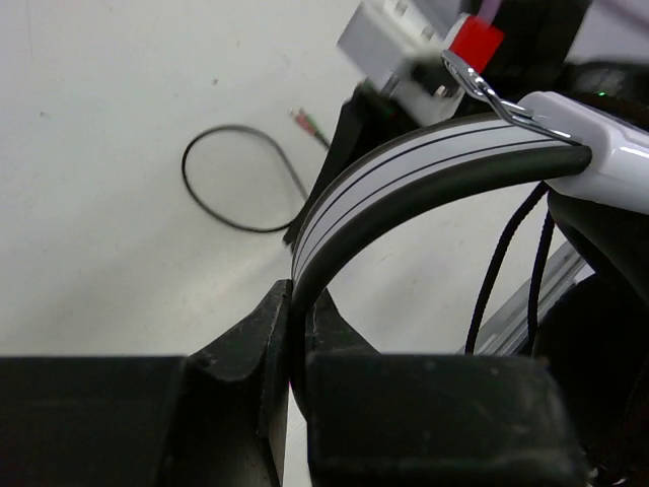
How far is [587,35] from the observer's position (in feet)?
1.859

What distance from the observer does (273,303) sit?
117 mm

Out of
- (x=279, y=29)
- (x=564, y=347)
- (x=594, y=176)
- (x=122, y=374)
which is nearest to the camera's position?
(x=122, y=374)

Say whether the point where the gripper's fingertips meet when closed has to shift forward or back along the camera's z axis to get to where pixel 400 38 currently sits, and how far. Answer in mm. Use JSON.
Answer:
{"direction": "forward", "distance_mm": 61}

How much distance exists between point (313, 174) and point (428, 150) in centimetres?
46.2

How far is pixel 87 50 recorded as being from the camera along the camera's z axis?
510 mm

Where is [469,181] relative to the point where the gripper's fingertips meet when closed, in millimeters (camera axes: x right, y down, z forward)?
(41, -32, -57)

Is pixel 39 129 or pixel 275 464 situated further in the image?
pixel 39 129

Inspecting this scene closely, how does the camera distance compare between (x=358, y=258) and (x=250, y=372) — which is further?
(x=358, y=258)

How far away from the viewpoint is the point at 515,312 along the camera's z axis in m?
0.590

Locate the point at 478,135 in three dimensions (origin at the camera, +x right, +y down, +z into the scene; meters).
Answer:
(0.041, -0.028, 0.100)

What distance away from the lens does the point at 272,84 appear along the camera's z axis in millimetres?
580

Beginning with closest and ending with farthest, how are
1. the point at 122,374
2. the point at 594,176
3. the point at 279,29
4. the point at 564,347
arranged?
the point at 122,374 → the point at 594,176 → the point at 564,347 → the point at 279,29

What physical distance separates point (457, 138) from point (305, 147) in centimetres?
48.1

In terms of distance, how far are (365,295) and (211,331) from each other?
201 mm

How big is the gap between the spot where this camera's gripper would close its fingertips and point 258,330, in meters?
0.054

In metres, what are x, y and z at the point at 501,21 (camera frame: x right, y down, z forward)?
(0.108, -0.132, 0.231)

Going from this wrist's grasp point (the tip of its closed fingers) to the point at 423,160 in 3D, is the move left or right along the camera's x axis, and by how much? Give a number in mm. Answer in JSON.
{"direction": "right", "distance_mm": 32}

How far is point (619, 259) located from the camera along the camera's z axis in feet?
0.383

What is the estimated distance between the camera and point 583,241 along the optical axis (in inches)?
5.29

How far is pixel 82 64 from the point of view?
50.3cm

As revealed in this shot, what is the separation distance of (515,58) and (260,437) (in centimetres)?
26.2

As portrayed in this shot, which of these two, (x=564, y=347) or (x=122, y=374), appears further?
(x=564, y=347)

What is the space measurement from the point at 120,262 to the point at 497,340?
50.7 centimetres

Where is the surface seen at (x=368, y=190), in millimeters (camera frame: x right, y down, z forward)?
(14, -15, 107)

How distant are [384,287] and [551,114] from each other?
45.3 centimetres

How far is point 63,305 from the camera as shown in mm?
420
